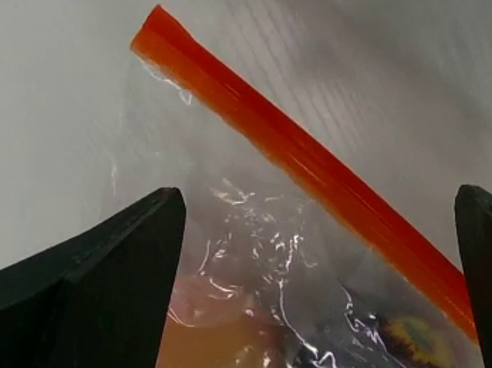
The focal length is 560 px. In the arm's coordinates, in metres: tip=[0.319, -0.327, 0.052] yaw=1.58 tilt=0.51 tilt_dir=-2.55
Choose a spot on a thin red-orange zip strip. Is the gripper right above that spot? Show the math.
Thin red-orange zip strip: pixel (279, 144)
Spot straight below the gripper: (348, 149)
Gap right in the picture ≈ -0.008 m
Gap up in the picture ≈ 0.019 m
Picture right, in the arm's axes = (cos(yaw), sin(yaw)) = (cos(1.58), sin(1.58)) = (-0.009, 1.000)
Picture up, in the arm's axes = (-sin(yaw), cos(yaw)) = (-1.000, -0.009)
Move = gap right × picture right + gap up × picture up = -0.008 × (-0.009, 1.000) + 0.019 × (-1.000, -0.009) = (-0.019, -0.008) m
New position = tip + move = (0.319, -0.327) + (-0.019, -0.008) = (0.300, -0.335) m
Length of the move = √((-0.019)² + (-0.008)²) = 0.021 m
Lined up (within 0.02 m)? 0.021 ≥ 0.02, so no
